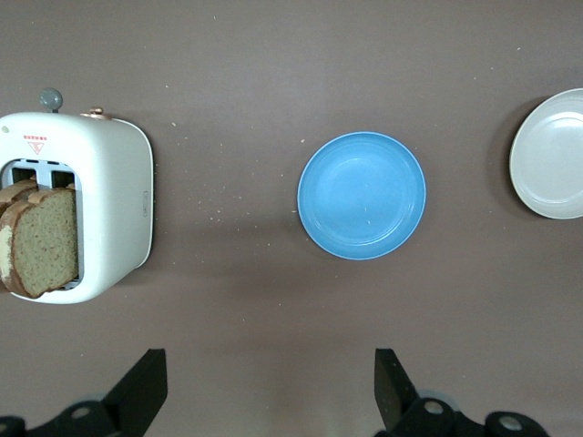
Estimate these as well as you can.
Query: In this wrist-cam shot, is the blue plate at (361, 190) on the left or the right side of the fingers? Reply in plain English.
Result: Right, as far as I can tell.
Query: In this wrist-cam shot, is the bread slice at (39, 261) on the left or the right side of the fingers? Reply in plain English.
Result: Left, as far as I can tell.
Query: In this wrist-cam shot, is the toaster on the left or the right side of the fingers? Reply in plain English.
Result: Left, as far as I can tell.
Query: How far forward until the jaws are level with the bread slice at (39, 261)? Reply in plain English.
Result: Looks like 199 millimeters.
Query: Measured only along the gripper's pointing direction, how far away from the fingertips is the toaster? Reply in plain English.
Result: Looks like 236 millimeters.
